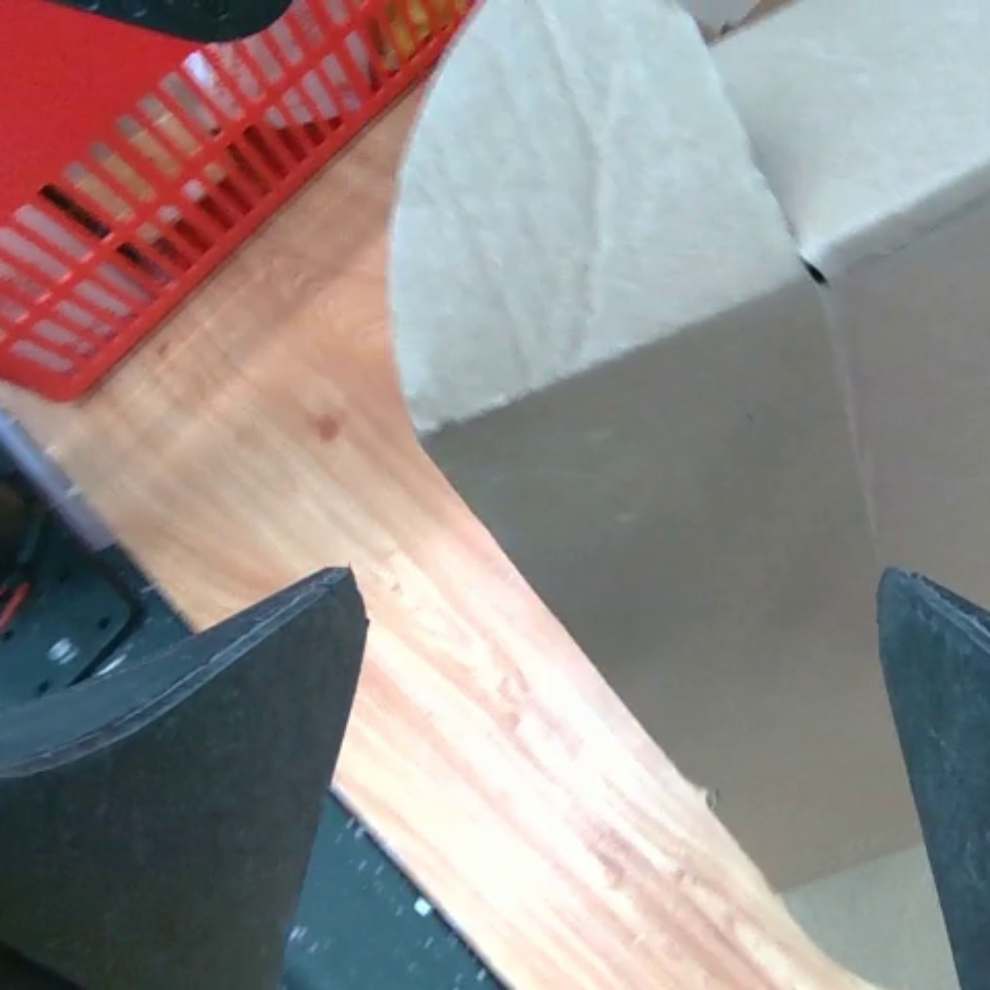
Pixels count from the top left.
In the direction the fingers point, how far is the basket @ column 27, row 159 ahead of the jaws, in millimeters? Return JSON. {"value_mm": 287}
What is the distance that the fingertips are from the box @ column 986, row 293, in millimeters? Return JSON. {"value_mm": 79}
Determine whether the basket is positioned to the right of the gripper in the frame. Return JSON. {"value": false}
